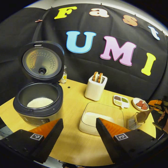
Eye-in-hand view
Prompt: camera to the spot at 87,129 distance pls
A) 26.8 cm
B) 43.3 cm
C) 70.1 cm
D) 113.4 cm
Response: A

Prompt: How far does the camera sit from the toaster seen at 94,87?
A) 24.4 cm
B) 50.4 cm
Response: B

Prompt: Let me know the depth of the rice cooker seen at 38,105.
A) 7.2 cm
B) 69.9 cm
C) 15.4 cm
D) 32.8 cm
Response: D

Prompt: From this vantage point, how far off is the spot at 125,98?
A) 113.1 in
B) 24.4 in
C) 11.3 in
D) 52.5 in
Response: B

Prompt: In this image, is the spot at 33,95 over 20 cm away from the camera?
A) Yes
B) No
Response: A

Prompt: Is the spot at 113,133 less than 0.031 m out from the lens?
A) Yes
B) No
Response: B

